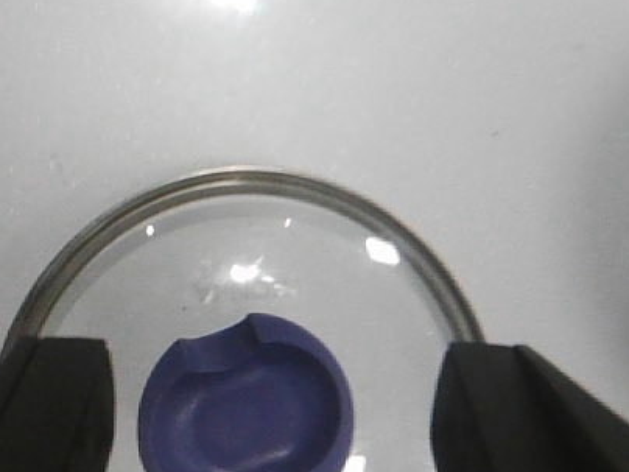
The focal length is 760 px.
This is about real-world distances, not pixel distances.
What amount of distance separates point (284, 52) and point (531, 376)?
21.4cm

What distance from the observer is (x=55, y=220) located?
275 mm

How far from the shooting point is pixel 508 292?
0.283 m

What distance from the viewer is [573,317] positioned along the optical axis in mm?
283

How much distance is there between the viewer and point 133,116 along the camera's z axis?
284 millimetres

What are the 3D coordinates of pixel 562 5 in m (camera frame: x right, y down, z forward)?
(0.097, -0.091, 0.305)

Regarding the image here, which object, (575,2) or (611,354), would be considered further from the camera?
(575,2)

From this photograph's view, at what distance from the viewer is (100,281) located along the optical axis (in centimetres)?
27.2

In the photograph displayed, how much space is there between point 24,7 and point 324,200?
0.138 m

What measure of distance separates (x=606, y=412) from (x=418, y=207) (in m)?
0.197

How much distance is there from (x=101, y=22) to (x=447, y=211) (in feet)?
0.493

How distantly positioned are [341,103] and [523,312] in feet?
0.335

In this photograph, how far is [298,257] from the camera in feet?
0.916

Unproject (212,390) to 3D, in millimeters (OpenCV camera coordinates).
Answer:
(-30, 45, 221)

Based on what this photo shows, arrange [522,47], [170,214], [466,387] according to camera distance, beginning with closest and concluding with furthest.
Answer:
1. [466,387]
2. [170,214]
3. [522,47]

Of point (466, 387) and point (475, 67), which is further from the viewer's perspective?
point (475, 67)

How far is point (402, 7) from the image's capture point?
30.0 cm

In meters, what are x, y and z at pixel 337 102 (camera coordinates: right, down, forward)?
(0.009, -0.051, 0.291)

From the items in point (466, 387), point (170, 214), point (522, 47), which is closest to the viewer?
point (466, 387)

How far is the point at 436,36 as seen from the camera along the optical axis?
0.299 metres

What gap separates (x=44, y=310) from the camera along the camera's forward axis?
0.268 meters

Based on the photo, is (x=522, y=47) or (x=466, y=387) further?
(x=522, y=47)

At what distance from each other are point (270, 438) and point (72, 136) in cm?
13.7
